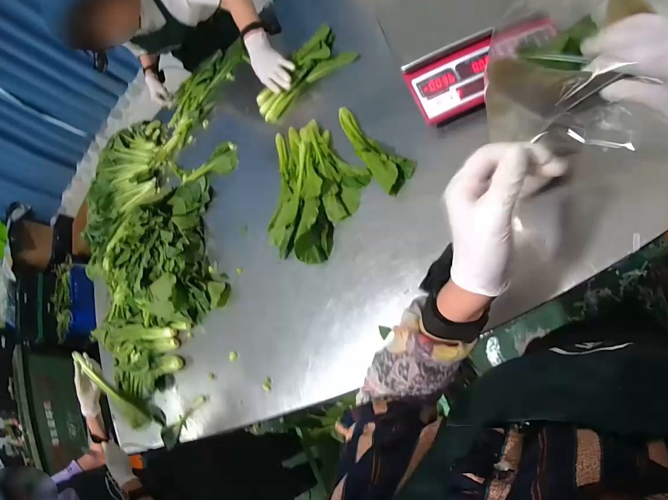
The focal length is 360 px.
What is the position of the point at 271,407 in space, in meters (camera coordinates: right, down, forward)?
(-0.145, 0.329, 0.704)

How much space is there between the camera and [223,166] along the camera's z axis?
3.106 ft

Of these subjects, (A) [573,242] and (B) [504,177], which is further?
(A) [573,242]

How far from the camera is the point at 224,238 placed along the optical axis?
88.4 cm

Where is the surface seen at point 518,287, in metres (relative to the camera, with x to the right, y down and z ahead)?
(0.278, 0.059, 0.491)

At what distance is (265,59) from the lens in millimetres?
815

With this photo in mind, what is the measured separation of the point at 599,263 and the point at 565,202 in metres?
0.110

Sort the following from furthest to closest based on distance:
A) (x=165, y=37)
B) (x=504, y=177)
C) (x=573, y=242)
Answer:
(x=165, y=37) → (x=573, y=242) → (x=504, y=177)

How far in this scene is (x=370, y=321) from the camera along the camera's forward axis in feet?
2.014

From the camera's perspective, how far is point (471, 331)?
0.952ft

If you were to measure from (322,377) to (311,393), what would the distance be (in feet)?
0.149

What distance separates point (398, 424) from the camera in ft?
0.943

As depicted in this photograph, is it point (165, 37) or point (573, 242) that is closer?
point (573, 242)

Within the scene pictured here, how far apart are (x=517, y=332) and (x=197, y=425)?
3.595ft

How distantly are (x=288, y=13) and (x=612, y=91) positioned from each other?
1499 mm

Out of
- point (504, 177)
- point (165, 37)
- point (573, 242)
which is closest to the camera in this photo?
point (504, 177)

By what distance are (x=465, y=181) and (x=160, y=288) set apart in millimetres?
908

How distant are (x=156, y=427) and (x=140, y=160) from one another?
0.934m

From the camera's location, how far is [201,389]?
844mm

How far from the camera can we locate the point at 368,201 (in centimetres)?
66.4

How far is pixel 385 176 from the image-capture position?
0.629 metres

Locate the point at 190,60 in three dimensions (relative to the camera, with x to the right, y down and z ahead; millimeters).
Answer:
(-575, -688, 1137)
